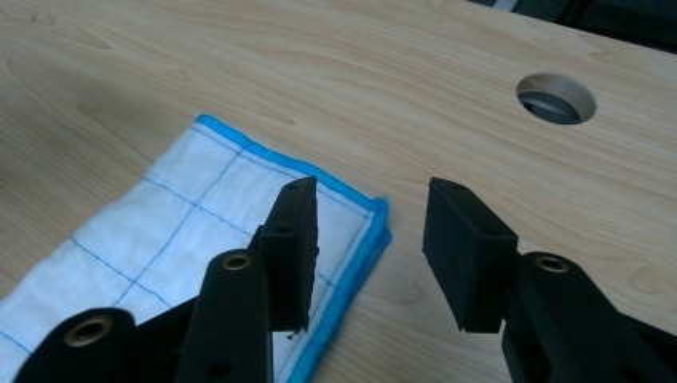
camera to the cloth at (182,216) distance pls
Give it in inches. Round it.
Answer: ~7 inches
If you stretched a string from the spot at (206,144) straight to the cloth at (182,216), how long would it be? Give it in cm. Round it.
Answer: ~4 centimeters
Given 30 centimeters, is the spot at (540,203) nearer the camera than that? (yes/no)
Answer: Yes
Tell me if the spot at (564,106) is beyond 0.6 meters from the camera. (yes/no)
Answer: No
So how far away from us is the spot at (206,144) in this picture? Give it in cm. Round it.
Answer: ~20 centimeters
